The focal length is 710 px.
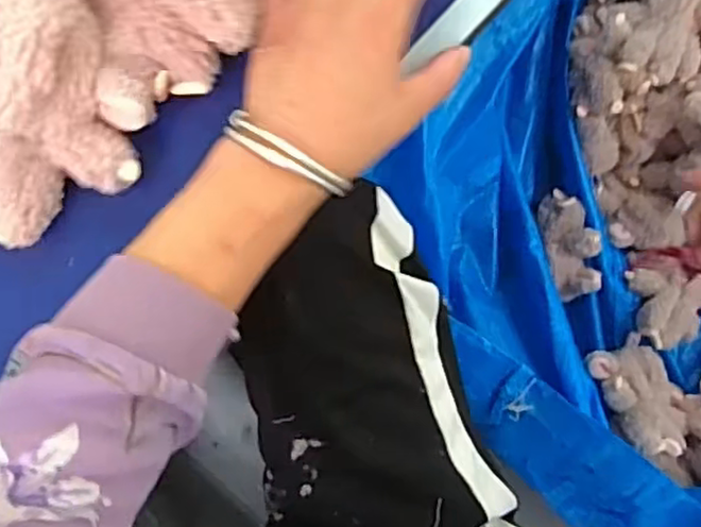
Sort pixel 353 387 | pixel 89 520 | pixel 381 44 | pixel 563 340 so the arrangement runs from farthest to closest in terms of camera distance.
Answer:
pixel 563 340
pixel 353 387
pixel 381 44
pixel 89 520

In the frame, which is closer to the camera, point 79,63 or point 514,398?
point 79,63

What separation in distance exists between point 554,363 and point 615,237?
0.184 m

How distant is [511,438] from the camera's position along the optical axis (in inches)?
26.56

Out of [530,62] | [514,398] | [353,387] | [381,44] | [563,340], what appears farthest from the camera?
[530,62]

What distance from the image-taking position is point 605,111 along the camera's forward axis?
2.663 ft

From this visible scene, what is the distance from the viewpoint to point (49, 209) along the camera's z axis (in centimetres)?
39.2

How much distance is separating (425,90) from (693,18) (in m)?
0.547

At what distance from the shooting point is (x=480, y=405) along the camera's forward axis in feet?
2.123

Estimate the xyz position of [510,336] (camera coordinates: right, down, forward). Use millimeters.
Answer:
(186, 85, 825)

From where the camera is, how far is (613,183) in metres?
0.897

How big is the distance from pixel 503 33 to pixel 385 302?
0.463m

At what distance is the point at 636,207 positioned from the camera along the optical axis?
862 mm

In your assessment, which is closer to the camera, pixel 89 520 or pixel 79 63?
pixel 89 520

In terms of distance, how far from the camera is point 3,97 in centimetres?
35.3

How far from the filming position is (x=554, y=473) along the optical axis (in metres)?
0.689

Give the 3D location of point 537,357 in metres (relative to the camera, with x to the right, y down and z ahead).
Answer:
(0.213, 0.107, 0.802)

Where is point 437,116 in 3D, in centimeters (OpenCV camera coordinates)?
(9.8, -16.6, 79.8)

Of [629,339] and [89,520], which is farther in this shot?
[629,339]

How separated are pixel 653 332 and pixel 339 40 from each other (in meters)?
0.629

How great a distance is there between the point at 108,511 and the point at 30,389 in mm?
61

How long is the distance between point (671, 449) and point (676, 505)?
0.569 feet

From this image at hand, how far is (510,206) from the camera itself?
2.824ft
